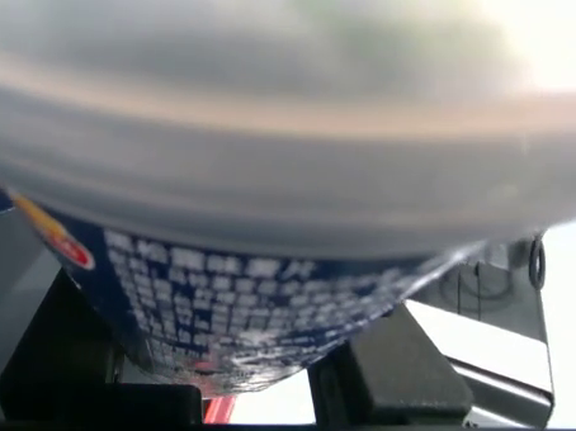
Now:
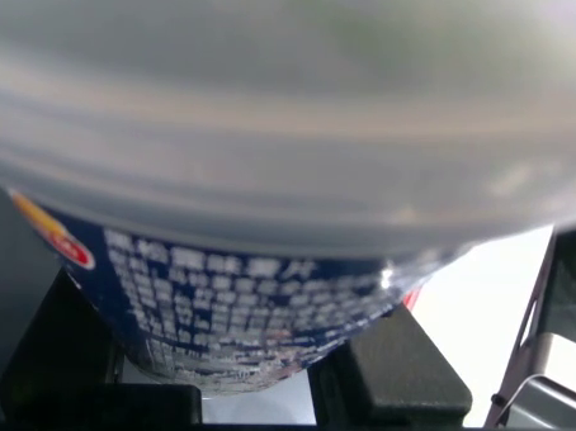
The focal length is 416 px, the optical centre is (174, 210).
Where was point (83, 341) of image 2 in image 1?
on the gripper
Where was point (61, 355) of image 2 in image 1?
on the gripper
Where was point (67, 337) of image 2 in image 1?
on the gripper
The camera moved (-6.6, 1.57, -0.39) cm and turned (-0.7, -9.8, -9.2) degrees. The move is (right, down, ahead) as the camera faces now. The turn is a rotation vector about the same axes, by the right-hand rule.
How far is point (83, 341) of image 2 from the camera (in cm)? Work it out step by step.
Match in image 1: it moves with the camera, so can't triangulate
Depth by eye ≈ 7.8 cm
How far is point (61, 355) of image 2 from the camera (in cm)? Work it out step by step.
Match in image 1: it moves with the camera, so can't triangulate
Depth by eye ≈ 7.5 cm
